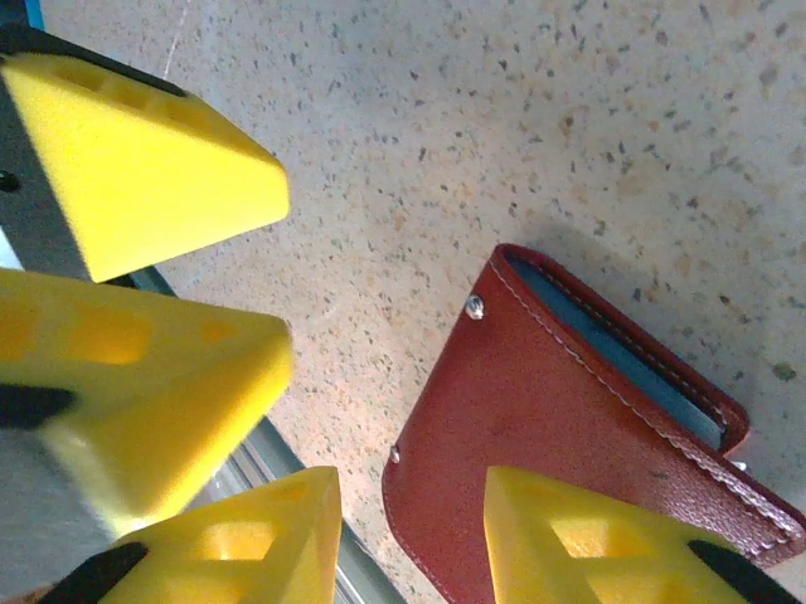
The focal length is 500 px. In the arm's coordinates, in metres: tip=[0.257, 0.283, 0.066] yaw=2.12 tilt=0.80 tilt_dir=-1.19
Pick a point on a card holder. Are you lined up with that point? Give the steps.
Card holder: pixel (522, 393)
Where the gripper would land if it went straight down: (531, 408)
Gap right in the image: about -0.003 m
Gap up in the image: about 0.002 m
Image right, in the arm's axes = (cos(yaw), sin(yaw)) = (cos(2.12), sin(2.12)) = (-0.522, 0.853)
Image up, in the arm's axes = (-sin(yaw), cos(yaw)) = (-0.853, -0.522)
Move = gap right * image right + gap up * image up = -0.003 * (-0.522, 0.853) + 0.002 * (-0.853, -0.522) = (0.000, -0.004) m
Goal = tip + move = (0.257, 0.283) + (0.000, -0.004) = (0.257, 0.279) m
Distance to move = sqrt(0.000^2 + (-0.004)^2) = 0.004 m
Lined up (within 0.02 m)? 0.004 < 0.02, so yes
